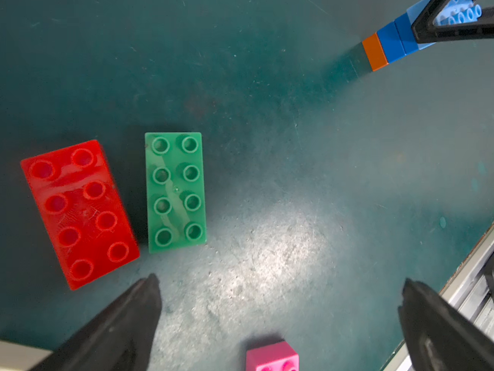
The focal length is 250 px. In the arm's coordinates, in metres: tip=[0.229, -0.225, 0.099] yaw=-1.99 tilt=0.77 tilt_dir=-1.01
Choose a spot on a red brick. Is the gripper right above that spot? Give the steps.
Red brick: pixel (79, 213)
Spot straight below the gripper: (220, 252)
Offset right in the image ≈ -0.076 m
Offset up in the image ≈ 0.028 m
Image right, in the arm's axes = (cos(yaw), sin(yaw)) = (cos(-1.99), sin(-1.99)) = (-0.407, -0.913)
Image up, in the arm's axes = (-sin(yaw), cos(yaw)) = (0.913, -0.407)
Move = offset right × image right + offset up × image up = -0.076 × (-0.407, -0.913) + 0.028 × (0.913, -0.407) = (0.056, 0.058) m
Target = tip + move = (0.229, -0.225) + (0.056, 0.058) = (0.285, -0.167) m
Length of the move = √(0.056² + 0.058²) = 0.081 m
Lined up (within 0.02 m)? 0.081 ≥ 0.02, so no
